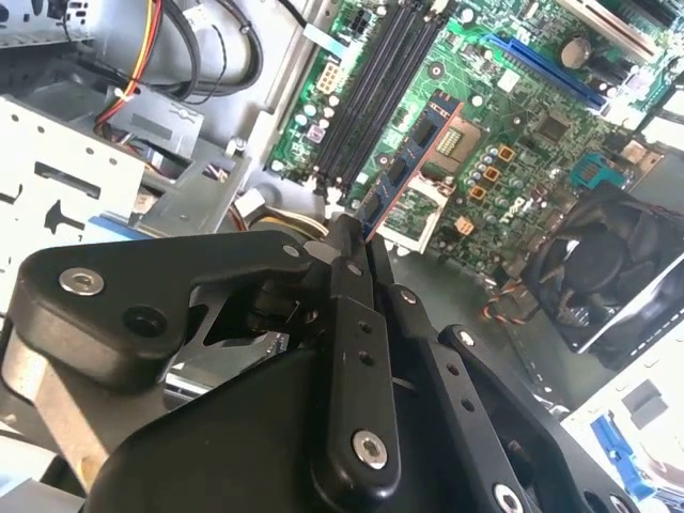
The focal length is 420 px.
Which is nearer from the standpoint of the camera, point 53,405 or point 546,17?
point 53,405

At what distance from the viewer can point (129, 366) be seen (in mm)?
64

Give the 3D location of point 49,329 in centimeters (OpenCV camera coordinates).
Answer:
(-4.4, 1.1, 6.3)

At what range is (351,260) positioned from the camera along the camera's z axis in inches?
4.79

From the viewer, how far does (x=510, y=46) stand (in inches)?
11.43

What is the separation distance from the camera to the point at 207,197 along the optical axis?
264 millimetres

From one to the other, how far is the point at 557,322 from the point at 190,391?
9.51 inches

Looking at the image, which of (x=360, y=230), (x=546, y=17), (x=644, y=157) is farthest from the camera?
(x=644, y=157)

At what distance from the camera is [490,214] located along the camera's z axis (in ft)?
1.18

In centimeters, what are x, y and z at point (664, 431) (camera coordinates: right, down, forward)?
(23.9, 13.0, 31.0)

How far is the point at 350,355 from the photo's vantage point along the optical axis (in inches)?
3.15

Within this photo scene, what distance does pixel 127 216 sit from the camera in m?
0.20

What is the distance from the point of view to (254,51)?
307 mm

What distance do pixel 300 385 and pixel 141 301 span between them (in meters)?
0.03

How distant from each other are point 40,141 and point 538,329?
33.6 cm

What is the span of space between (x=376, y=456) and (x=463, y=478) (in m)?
0.01

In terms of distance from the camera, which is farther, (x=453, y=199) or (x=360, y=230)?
(x=453, y=199)

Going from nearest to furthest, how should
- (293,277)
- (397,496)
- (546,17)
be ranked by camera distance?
(397,496) → (293,277) → (546,17)

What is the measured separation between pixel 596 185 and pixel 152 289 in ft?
1.04

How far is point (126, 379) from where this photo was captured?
2.57 inches

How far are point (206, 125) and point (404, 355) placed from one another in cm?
29.5

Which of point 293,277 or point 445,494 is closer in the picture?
point 445,494

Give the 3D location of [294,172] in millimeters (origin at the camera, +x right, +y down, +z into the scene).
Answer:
(-38, -67, 342)
